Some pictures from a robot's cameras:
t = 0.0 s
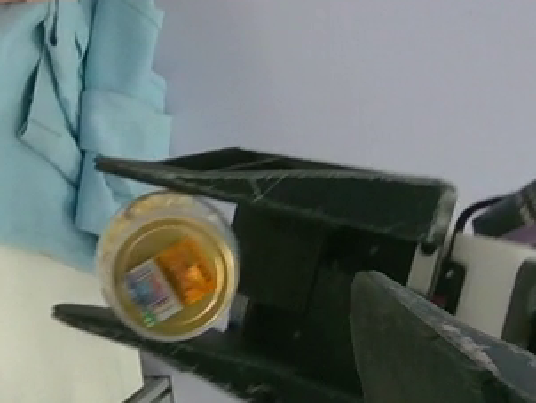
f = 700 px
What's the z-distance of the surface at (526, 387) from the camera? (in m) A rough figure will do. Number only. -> 0.09
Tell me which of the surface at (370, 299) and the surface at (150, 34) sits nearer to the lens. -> surface at (370, 299)
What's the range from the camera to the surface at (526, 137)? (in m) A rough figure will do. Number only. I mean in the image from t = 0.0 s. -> 0.74
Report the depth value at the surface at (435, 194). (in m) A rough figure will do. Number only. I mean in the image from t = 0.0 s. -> 0.23
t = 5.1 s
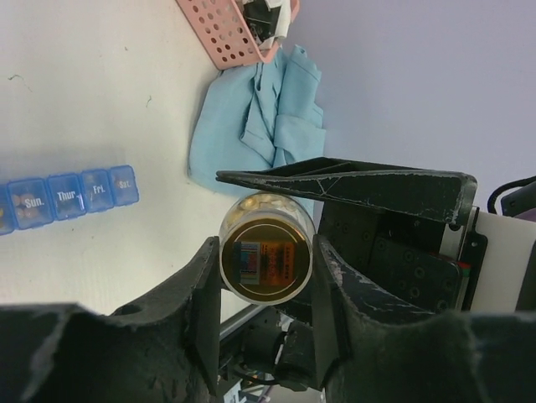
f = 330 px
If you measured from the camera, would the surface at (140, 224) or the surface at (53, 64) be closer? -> surface at (53, 64)
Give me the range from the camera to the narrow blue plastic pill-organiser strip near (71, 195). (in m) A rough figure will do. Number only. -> 0.28
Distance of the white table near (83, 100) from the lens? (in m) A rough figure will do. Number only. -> 0.32
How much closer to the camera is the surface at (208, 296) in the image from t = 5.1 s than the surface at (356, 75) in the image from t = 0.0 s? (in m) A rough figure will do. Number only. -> 0.68
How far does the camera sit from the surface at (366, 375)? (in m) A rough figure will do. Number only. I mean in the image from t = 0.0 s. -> 0.14
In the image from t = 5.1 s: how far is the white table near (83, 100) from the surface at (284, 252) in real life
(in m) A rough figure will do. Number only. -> 0.29
